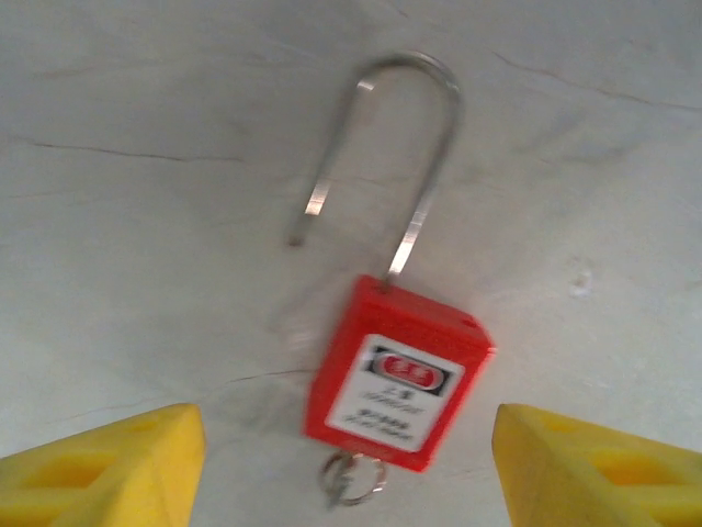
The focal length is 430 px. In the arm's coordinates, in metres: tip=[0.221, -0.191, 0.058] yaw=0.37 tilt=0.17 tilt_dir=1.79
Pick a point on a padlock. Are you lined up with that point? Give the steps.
Padlock: pixel (406, 359)
Spot straight below the gripper: (345, 376)
Gap right in the image ≈ 0.016 m
Gap up in the image ≈ 0.005 m
Image right, in the arm's axes = (cos(yaw), sin(yaw)) = (cos(0.37), sin(0.37)) = (0.932, 0.362)
Image up, in the arm's axes = (-sin(yaw), cos(yaw)) = (-0.362, 0.932)
Move = gap right * image right + gap up * image up = 0.016 * (0.932, 0.362) + 0.005 * (-0.362, 0.932) = (0.013, 0.010) m
Goal = tip + move = (0.221, -0.191) + (0.013, 0.010) = (0.234, -0.181) m
Distance to move = sqrt(0.013^2 + 0.010^2) = 0.016 m
Lined up (within 0.02 m)? 0.016 < 0.02, so yes
